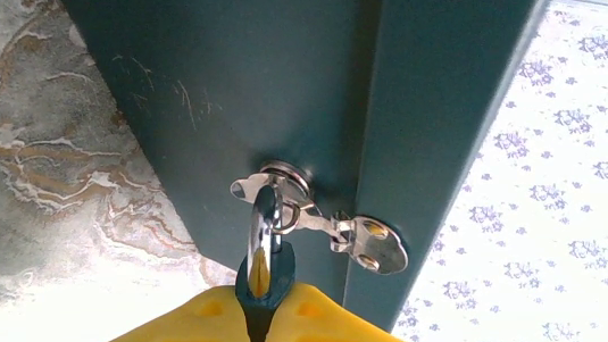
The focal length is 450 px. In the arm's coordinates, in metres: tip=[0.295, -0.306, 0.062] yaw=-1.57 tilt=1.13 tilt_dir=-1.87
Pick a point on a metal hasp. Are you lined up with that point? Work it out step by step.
Metal hasp: pixel (364, 238)
Where the gripper would land, going straight down: (83, 235)
Error right in the image ≈ 0.017 m
Error up in the image ≈ 0.015 m
Image right, in the arm's axes = (cos(yaw), sin(yaw)) = (cos(-1.57), sin(-1.57)) = (0.001, -1.000)
Image up, in the arm's axes = (-sin(yaw), cos(yaw)) = (1.000, 0.001)
Move = error right × image right + error up × image up = 0.017 × (0.001, -1.000) + 0.015 × (1.000, 0.001) = (0.015, -0.017) m
Goal = tip + move = (0.295, -0.306) + (0.015, -0.017) = (0.310, -0.323) m
Distance to move = √(0.015² + (-0.017)²) = 0.023 m
Lined up (within 0.02 m)? 0.023 ≥ 0.02, so no
